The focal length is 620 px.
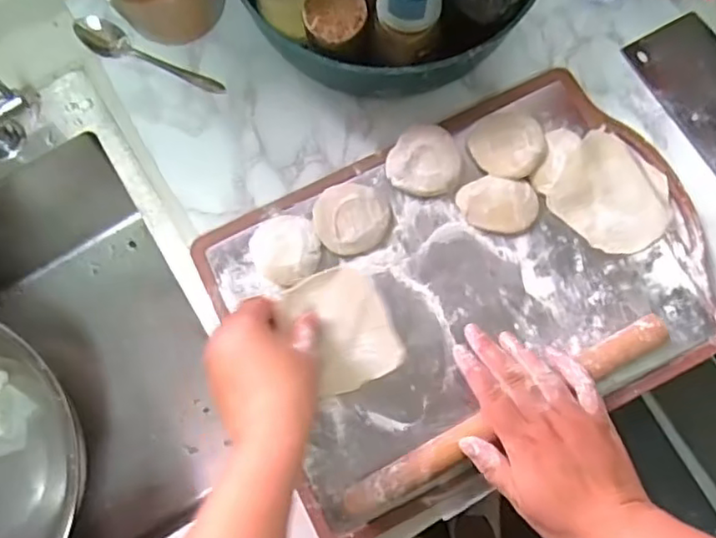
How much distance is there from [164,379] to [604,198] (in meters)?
0.544

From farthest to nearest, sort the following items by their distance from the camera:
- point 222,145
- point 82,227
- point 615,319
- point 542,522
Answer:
1. point 82,227
2. point 222,145
3. point 615,319
4. point 542,522

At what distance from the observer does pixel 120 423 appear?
748 mm

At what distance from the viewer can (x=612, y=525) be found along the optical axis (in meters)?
0.422

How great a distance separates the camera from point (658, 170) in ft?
1.835

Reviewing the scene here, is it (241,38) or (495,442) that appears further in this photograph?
(241,38)

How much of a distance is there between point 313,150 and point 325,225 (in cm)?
8.4

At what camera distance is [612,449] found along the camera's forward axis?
1.494 feet

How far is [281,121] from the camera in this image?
58.5 centimetres

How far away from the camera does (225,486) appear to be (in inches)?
14.37

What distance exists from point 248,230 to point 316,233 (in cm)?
6.1

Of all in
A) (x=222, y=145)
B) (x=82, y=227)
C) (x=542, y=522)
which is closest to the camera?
(x=542, y=522)

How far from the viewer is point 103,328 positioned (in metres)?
0.754

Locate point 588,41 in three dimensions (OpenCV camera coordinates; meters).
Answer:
(0.222, -0.219, 0.602)

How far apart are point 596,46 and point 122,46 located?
0.453 metres

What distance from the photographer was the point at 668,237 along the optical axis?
1.781ft

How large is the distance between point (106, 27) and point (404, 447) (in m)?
0.460

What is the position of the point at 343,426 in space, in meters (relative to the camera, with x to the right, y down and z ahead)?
(-0.012, 0.129, 0.510)

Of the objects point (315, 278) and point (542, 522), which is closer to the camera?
point (542, 522)

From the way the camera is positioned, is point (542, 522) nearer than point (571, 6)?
Yes

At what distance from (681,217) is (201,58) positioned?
1.524 ft

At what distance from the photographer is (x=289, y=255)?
52.7 centimetres

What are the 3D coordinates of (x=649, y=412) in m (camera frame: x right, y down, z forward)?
(0.600, 0.294, 1.285)
